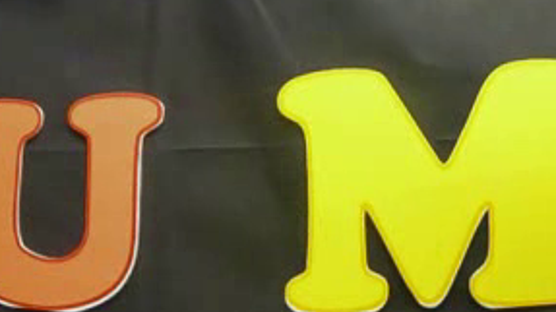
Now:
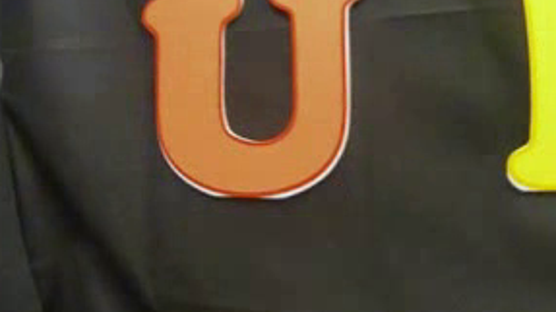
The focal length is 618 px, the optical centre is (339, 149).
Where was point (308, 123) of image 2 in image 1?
[99, 244]
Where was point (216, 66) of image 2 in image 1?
[12, 182]
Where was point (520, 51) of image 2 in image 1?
[300, 187]
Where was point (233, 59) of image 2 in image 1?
[29, 177]
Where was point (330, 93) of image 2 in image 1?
[120, 218]
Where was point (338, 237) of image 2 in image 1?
out of view
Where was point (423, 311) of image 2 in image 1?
out of view
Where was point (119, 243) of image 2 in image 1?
out of view
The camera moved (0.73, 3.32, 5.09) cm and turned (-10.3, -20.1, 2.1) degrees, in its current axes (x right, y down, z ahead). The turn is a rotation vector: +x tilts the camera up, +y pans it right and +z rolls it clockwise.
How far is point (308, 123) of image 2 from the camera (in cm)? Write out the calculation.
Match in image 1: (99, 244)
Lens distortion: too large to triangulate
Depth ≈ 68.3 cm
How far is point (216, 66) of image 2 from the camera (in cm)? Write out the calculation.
Match in image 1: (12, 182)
Lens distortion: too large to triangulate
Depth ≈ 72.9 cm
